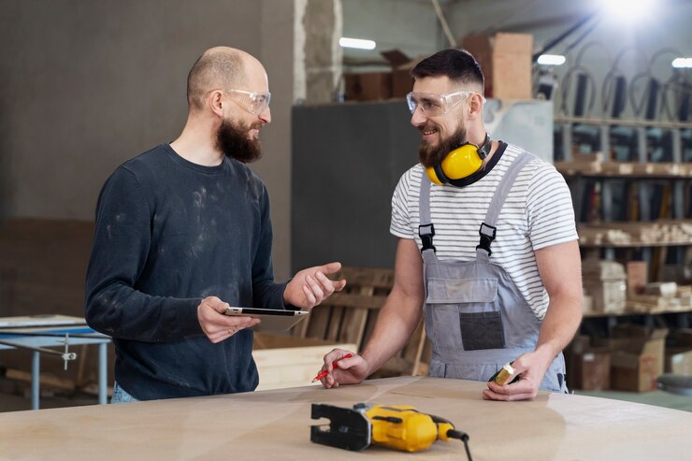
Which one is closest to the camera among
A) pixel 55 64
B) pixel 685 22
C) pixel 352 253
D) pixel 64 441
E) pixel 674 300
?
pixel 64 441

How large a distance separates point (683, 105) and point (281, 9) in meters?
5.12

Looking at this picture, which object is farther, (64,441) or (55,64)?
(55,64)

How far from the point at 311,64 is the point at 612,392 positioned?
12.7 feet

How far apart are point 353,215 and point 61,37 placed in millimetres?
4720

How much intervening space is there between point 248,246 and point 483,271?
2.28ft

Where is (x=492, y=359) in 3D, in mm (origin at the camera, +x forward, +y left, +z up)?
(2883, -426, -376)

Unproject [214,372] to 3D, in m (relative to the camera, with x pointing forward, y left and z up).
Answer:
(2.74, 0.36, -0.39)

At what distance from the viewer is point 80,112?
984 centimetres

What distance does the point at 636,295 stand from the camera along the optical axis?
8.44 metres

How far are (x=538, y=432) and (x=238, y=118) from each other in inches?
50.7

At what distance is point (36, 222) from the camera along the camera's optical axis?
9992mm

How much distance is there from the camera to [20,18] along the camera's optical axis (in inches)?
418

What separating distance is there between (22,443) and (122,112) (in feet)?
24.3

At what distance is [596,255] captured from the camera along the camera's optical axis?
8477mm

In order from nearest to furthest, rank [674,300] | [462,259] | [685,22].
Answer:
[462,259], [674,300], [685,22]

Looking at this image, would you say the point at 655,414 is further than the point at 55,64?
No

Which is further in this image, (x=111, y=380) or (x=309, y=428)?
(x=111, y=380)

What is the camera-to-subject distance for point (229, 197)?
2867 mm

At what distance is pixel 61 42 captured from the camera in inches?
396

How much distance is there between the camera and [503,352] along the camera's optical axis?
2.87m

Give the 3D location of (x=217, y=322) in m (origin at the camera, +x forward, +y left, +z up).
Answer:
(2.39, 0.31, -0.22)

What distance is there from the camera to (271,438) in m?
2.06
